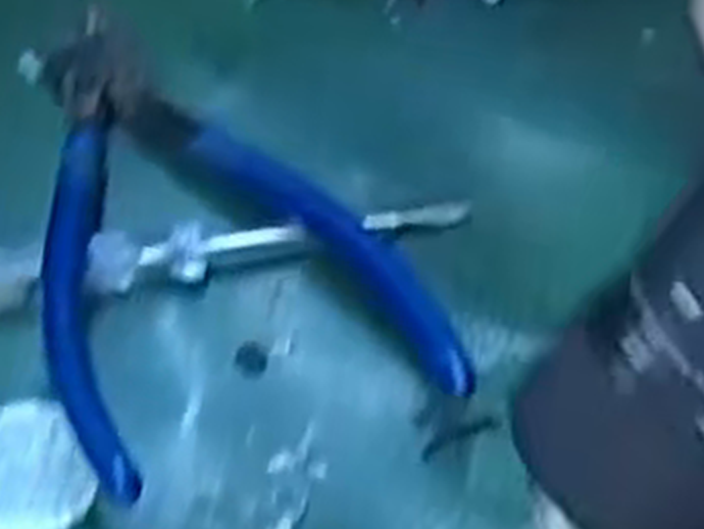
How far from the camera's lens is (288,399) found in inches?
13.96

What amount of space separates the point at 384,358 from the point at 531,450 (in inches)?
1.59

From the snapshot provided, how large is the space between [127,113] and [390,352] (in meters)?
0.095

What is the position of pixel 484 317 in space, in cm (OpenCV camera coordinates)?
(3.2, 1.3, 36.4)

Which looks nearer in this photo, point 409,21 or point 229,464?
point 229,464

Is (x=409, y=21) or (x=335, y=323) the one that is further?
(x=409, y=21)

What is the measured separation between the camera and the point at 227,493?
0.343 metres

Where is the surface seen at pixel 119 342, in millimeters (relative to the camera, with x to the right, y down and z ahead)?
(-56, 19, 357)

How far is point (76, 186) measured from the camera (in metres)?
0.359

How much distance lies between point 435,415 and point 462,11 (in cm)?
12.0

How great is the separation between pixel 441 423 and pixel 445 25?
0.385 ft

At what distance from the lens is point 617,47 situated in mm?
413

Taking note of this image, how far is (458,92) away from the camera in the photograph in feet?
1.324

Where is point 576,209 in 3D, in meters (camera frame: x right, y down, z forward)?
(0.057, -0.014, 0.388)

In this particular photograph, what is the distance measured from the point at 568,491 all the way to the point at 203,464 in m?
0.085

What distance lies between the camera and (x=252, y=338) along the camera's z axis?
36.1cm

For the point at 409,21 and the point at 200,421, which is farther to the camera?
the point at 409,21

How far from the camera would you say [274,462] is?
0.347 m

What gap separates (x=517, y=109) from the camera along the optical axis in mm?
404

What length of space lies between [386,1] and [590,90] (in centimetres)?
6.0

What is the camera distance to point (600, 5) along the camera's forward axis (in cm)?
41.6
